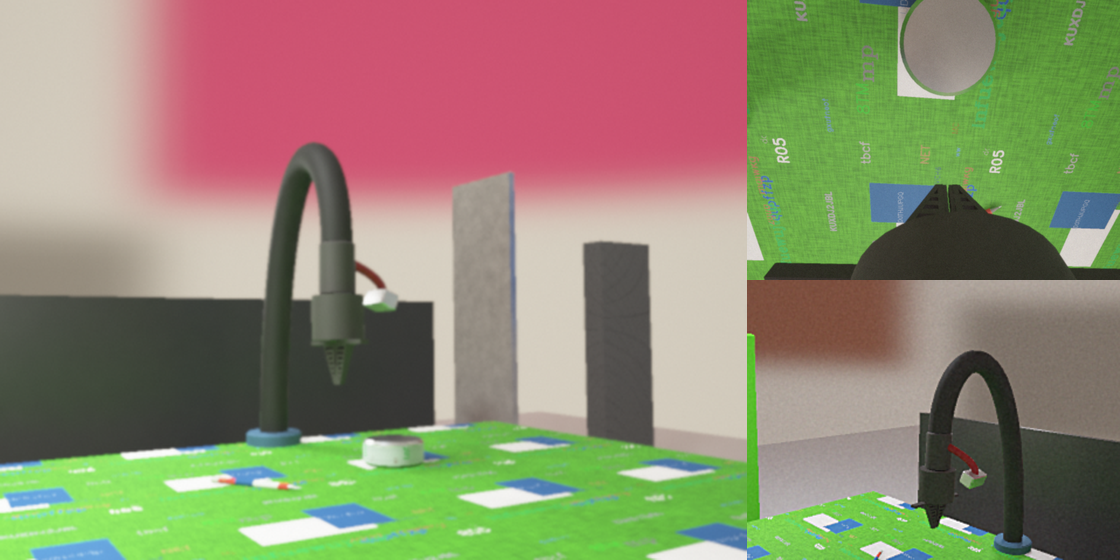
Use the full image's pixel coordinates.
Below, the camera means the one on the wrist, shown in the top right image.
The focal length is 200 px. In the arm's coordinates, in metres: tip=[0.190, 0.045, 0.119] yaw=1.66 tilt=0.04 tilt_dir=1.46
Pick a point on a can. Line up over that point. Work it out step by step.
Can: pixel (949, 44)
Spot straight below the gripper: (937, 129)
Gap right in the picture ≈ 0.005 m
Gap up in the picture ≈ 0.088 m
Picture right, in the arm's axes = (cos(yaw), sin(yaw)) = (cos(1.66), sin(1.66)) = (-0.089, 0.996)
Picture up, in the arm's axes = (-sin(yaw), cos(yaw)) = (-0.996, -0.089)
Move = gap right × picture right + gap up × picture up = 0.005 × (-0.089, 0.996) + 0.088 × (-0.996, -0.089) = (-0.088, -0.003) m
New position = tip + move = (0.190, 0.045) + (-0.088, -0.003) = (0.102, 0.042) m
Length of the move = √((-0.088)² + (-0.003)²) = 0.088 m
Already lined up (within 0.02 m)? 0.088 ≥ 0.02, so no
